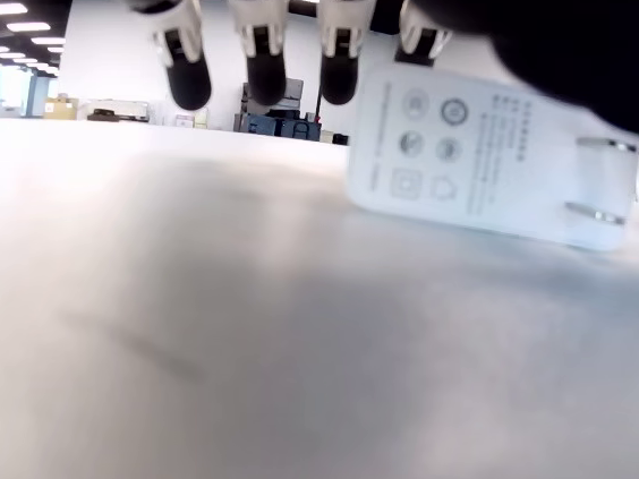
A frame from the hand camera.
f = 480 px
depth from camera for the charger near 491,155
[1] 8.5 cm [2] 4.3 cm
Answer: 1
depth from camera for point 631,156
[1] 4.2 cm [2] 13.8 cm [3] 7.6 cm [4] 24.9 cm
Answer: 3
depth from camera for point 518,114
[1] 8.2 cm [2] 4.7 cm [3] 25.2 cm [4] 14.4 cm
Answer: 1
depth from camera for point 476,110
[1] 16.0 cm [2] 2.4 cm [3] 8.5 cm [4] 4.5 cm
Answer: 3
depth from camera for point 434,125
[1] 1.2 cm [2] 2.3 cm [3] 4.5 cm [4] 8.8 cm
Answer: 4
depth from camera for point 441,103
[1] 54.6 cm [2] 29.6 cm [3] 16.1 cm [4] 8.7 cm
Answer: 4
